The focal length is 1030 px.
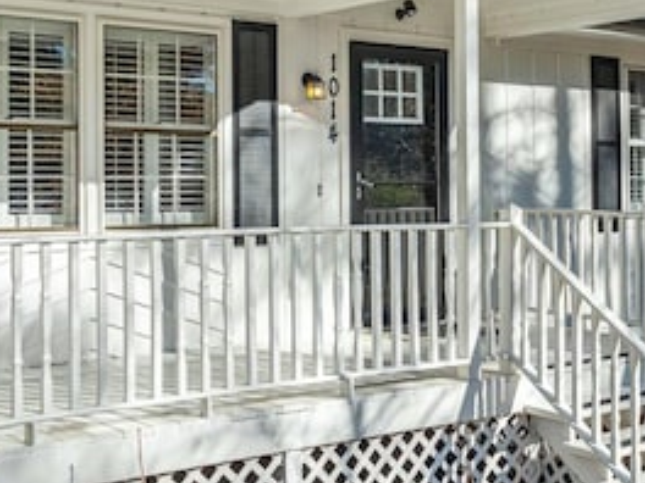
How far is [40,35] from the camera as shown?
19.3 ft

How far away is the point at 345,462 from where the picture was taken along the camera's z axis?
5.27 metres

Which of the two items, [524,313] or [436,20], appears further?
[436,20]

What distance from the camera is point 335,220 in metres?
7.26

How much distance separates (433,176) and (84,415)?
4.13 m

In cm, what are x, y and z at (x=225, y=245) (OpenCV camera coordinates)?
(-45, 2, 476)

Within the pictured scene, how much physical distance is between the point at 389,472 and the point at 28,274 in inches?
91.8

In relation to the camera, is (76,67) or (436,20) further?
(436,20)

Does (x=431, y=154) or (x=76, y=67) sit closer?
(x=76, y=67)

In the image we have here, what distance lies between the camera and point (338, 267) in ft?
17.4

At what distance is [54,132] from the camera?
5968mm

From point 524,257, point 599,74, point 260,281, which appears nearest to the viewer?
point 524,257

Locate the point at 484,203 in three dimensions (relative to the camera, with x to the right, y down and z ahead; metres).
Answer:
(1.27, -0.30, 8.06)

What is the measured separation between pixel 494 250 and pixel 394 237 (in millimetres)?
762

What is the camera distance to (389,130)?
752 centimetres

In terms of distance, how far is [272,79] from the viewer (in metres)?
6.82

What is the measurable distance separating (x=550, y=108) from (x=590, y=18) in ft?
4.37

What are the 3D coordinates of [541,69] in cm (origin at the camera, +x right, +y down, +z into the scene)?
(181, -142, 847)

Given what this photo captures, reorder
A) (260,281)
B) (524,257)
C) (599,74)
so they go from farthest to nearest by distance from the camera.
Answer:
(599,74) → (260,281) → (524,257)

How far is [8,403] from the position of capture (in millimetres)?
5090

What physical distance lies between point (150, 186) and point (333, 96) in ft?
5.05

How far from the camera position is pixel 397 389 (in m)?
5.42

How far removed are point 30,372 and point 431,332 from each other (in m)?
2.28
